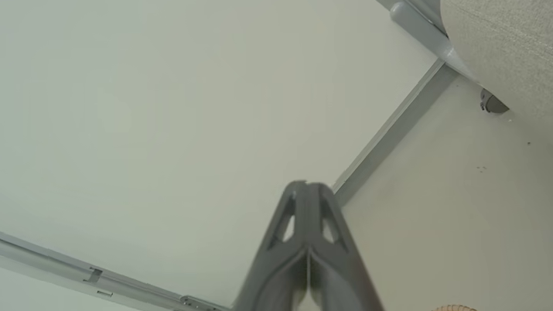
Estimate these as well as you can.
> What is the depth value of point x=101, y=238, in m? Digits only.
0.997
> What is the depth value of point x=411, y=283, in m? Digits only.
0.704
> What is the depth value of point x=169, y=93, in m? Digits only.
0.824
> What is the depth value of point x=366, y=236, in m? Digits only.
0.882
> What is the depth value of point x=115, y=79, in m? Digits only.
0.802
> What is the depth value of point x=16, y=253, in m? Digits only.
0.918
